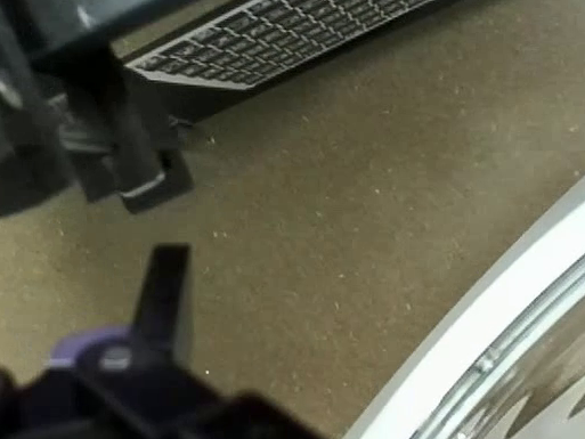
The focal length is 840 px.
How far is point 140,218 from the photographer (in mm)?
945

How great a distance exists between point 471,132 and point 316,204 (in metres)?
0.184

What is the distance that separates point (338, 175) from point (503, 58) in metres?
0.216

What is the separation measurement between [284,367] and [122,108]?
0.741 meters

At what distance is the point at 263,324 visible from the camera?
937 millimetres

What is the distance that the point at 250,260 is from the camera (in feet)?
3.067

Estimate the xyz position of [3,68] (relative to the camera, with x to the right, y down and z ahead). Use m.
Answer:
(-0.051, -0.027, 0.146)

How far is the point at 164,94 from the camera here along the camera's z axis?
846mm

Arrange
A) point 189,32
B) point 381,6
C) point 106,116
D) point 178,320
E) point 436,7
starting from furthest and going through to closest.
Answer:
point 436,7, point 381,6, point 189,32, point 106,116, point 178,320

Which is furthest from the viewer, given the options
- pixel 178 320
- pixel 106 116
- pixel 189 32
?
pixel 189 32

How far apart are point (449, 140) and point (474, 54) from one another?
97 millimetres

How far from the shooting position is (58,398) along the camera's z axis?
0.377 feet

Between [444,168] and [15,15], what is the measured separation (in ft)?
2.504

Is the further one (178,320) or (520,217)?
(520,217)

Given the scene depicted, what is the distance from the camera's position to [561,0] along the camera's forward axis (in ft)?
2.924

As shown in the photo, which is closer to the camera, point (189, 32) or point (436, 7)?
point (189, 32)

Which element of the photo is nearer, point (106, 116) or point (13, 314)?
point (106, 116)

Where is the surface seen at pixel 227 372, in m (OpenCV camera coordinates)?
(-0.073, 0.170, 0.942)

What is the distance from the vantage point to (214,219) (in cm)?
93.6

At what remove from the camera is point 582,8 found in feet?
2.920

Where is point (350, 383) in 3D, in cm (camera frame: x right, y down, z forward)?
(6.3, 17.9, 92.9)

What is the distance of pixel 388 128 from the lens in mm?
915

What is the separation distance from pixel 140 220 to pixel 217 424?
86.5cm
